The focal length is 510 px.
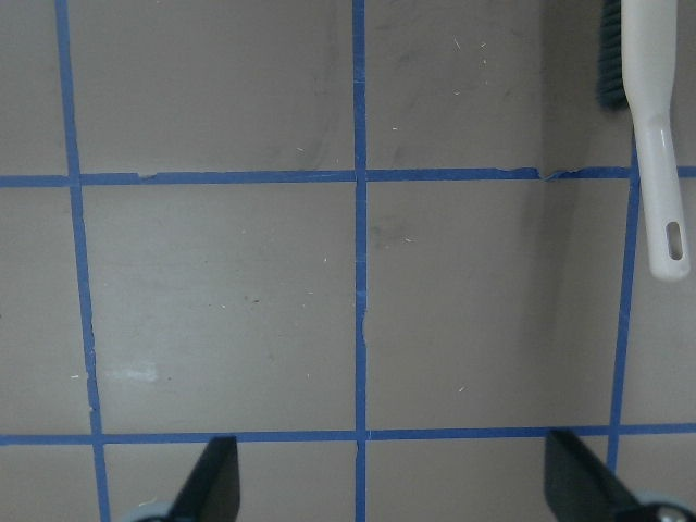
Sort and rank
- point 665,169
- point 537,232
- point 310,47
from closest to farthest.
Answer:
point 665,169 < point 310,47 < point 537,232

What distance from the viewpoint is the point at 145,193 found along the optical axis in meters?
0.433

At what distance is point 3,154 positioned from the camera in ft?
1.399

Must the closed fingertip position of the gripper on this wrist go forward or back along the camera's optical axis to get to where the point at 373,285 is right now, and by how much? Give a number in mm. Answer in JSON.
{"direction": "forward", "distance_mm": 289}

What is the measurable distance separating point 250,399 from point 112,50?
0.322 metres

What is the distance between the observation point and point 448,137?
42.8 cm

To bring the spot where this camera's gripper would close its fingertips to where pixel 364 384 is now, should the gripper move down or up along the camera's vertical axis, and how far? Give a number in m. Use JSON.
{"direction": "down", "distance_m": 0.054}

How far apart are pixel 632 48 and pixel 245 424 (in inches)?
17.50

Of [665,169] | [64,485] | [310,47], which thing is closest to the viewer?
[665,169]

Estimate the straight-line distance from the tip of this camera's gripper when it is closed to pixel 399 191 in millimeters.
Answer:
301

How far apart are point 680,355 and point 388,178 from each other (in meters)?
0.315

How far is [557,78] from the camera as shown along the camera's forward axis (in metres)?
0.421

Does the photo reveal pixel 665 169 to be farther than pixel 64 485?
No

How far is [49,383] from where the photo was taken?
1.514ft

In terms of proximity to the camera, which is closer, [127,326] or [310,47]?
[310,47]

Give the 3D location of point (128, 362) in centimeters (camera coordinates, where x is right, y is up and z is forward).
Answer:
(-20.1, -9.1, 45.9)

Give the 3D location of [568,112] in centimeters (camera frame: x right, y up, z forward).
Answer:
(18.5, 12.7, 42.5)

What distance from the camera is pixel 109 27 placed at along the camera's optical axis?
1.344ft

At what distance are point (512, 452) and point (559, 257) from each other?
19.1cm

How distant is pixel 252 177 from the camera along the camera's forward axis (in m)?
0.432

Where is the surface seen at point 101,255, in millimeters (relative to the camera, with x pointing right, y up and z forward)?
(-217, 7, 442)

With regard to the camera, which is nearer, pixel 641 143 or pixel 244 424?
pixel 641 143

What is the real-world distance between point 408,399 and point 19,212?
1.253 ft

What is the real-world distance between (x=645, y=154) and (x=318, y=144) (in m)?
0.251

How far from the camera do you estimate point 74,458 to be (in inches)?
18.69

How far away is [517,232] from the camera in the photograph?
0.443 meters

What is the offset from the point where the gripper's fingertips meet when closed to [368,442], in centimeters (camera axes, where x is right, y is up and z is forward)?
(0.5, -11.1, 31.5)
